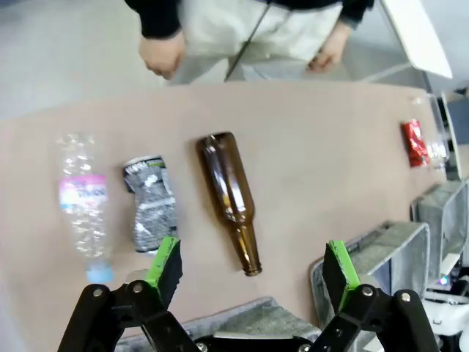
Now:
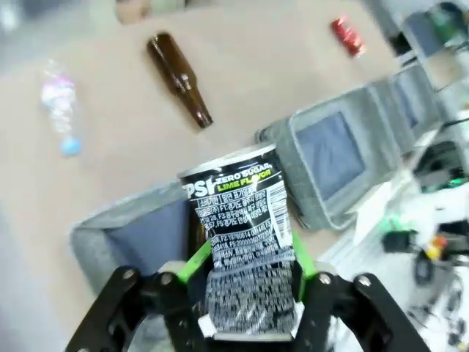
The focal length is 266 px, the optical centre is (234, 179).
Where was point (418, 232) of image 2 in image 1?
hidden
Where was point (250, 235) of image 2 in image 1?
out of view
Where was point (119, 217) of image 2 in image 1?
out of view
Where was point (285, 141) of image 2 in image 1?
hidden
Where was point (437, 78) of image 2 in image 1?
[463, 167]
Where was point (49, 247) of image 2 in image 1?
out of view
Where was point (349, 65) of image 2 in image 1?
[408, 177]
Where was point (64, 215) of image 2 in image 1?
hidden
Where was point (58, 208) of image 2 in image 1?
hidden
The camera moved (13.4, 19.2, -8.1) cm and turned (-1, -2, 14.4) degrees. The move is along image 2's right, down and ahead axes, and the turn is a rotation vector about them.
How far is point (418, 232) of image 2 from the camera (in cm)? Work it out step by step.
Match in image 1: hidden, so can't triangulate
Estimated depth ≈ 78.6 cm
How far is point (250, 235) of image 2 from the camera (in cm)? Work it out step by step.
Match in image 1: out of view, so can't triangulate
Estimated depth ≈ 12.0 cm
